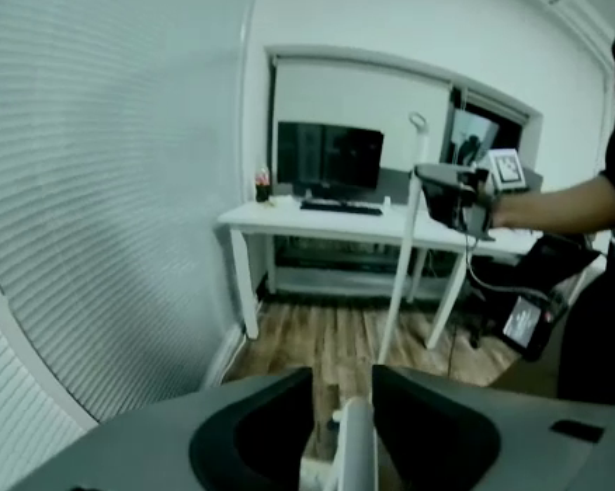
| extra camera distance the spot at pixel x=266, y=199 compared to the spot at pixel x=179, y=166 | 0.51m |
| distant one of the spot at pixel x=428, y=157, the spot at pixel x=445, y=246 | the spot at pixel x=428, y=157 |
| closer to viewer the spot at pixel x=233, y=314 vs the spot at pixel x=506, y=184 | the spot at pixel x=506, y=184 |
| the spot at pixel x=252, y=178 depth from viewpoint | 1.32m |
